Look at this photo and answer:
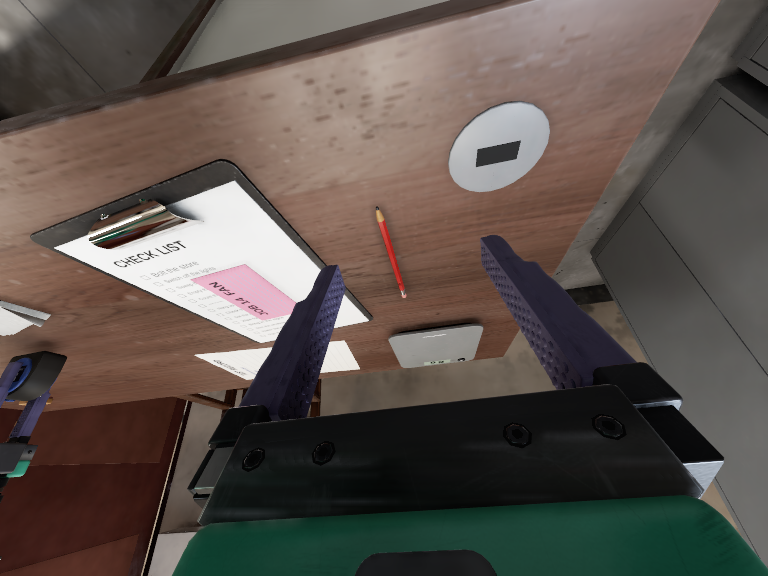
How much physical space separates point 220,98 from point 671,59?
0.282 metres

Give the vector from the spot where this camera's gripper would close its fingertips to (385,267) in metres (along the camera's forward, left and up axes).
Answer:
(0.184, 0.013, 0.011)

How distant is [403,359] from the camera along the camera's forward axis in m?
0.626

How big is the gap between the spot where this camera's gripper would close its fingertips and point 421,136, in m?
0.107

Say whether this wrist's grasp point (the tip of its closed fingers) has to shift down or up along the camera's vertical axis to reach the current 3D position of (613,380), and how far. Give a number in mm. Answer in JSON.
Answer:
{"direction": "down", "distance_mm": 35}

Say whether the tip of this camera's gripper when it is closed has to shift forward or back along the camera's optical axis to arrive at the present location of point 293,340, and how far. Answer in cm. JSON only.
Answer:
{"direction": "back", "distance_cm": 5.7}

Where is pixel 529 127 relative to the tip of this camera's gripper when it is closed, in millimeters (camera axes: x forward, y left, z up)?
(41, -91, 102)

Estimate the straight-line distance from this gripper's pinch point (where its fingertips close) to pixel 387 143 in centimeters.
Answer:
10.5

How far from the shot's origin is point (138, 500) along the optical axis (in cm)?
167.3

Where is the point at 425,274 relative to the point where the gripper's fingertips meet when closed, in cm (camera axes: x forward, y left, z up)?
(20.4, -3.9, 0.4)

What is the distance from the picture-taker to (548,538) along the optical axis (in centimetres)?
3.9

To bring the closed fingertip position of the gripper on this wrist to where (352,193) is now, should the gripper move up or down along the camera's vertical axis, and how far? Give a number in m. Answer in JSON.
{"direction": "up", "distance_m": 0.069}

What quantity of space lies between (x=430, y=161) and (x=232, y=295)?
0.962 ft

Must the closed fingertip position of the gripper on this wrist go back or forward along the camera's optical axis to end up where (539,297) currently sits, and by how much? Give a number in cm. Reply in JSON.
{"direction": "back", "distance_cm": 6.7}

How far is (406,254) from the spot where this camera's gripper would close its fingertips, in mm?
167

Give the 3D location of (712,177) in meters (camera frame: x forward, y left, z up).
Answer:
(0.926, -1.059, 0.356)

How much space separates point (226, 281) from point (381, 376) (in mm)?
1740

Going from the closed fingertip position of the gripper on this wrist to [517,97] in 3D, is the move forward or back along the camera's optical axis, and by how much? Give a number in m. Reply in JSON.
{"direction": "forward", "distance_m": 0.025}

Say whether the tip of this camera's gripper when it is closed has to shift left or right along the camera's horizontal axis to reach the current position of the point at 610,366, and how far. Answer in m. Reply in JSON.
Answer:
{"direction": "right", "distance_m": 0.040}

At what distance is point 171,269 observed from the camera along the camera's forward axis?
317mm
